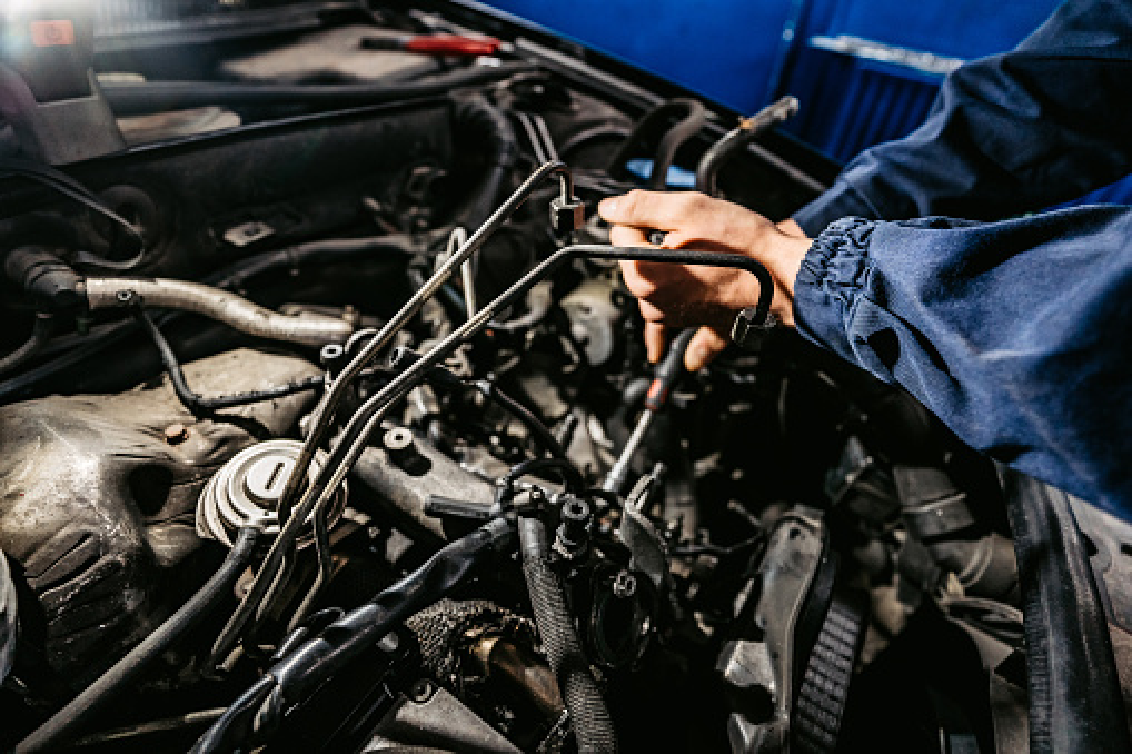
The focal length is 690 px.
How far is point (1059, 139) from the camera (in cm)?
56.9
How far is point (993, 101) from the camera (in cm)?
58.8
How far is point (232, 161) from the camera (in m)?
0.564
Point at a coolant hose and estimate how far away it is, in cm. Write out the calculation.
Pixel: (216, 308)
Opposite edges: (85, 283), (350, 334)
Apparent span = sqrt((350 - 85)**2 + (334 - 283)**2) = 270 px
Actual span ~ 19.0 cm
Depth = focal length * actual span / apparent span = 690 * 19.0 / 270 = 48.6 cm
